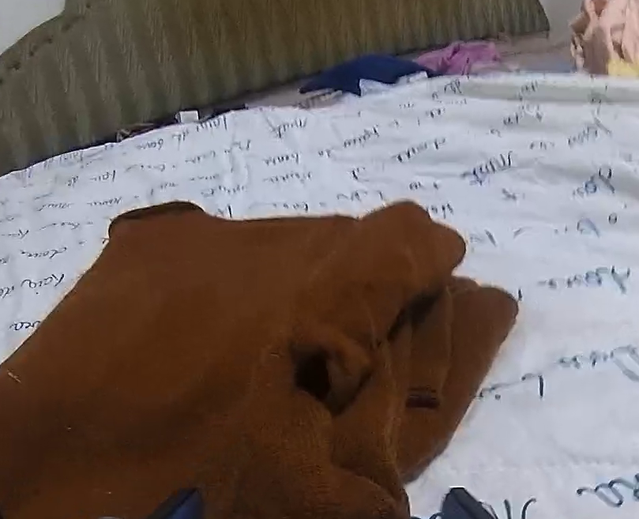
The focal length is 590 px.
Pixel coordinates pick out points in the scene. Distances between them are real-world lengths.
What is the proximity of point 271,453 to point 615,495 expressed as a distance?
4.27 inches

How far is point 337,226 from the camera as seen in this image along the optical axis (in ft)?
1.107

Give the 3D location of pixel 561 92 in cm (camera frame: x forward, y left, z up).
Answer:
(59.0, -26.1, 19.2)

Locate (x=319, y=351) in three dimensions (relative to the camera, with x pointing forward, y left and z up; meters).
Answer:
(0.166, 0.000, -0.026)

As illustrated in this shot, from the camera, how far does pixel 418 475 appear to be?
0.181m

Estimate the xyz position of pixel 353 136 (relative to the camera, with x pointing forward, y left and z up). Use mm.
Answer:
(585, -34, 125)

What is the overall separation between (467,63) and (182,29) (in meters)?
0.674

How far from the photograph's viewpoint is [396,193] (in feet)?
1.453

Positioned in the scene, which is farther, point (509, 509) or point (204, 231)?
point (204, 231)

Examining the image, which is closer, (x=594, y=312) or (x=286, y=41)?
(x=594, y=312)

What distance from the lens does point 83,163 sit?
72.5 centimetres

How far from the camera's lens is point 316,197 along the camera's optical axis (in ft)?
1.538

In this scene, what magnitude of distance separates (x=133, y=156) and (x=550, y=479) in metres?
0.626

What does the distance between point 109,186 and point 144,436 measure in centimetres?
48.7

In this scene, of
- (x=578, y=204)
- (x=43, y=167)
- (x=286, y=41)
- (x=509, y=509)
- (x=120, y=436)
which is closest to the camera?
(x=509, y=509)

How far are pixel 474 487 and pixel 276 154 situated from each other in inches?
18.50

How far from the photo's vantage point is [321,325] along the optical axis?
0.176 metres

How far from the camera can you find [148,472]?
0.181 meters

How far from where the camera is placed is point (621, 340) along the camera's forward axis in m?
0.222

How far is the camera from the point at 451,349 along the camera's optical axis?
216mm

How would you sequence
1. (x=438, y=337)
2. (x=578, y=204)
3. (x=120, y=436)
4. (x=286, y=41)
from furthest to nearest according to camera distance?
(x=286, y=41) > (x=578, y=204) > (x=438, y=337) > (x=120, y=436)

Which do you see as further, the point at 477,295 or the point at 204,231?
the point at 204,231

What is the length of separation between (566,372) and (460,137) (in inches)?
13.63
